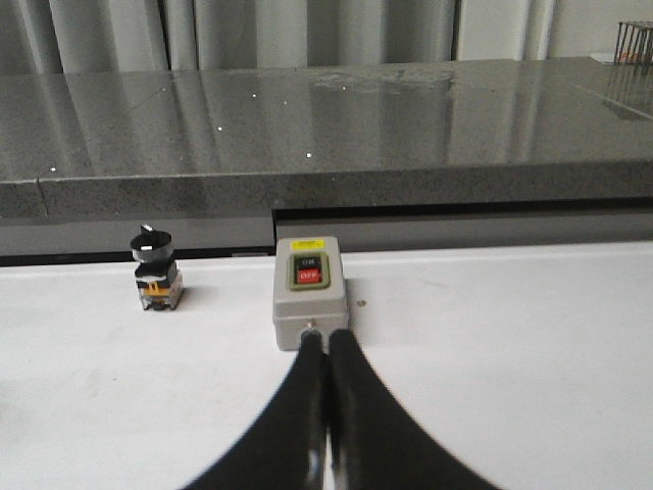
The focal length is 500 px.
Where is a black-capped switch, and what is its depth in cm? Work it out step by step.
Position in the image: (156, 271)
Edges: (150, 226), (163, 309)
Apparent size = sqrt((163 - 150)^2 + (309 - 226)^2) = 84 px
Physical size ≈ 7.5 cm
Distance from the camera = focal length * physical size / apparent size = 500 * 7.5 / 84 = 44.6 cm
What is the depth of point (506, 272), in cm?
50.1
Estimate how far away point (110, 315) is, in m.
0.451
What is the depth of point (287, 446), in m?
0.070
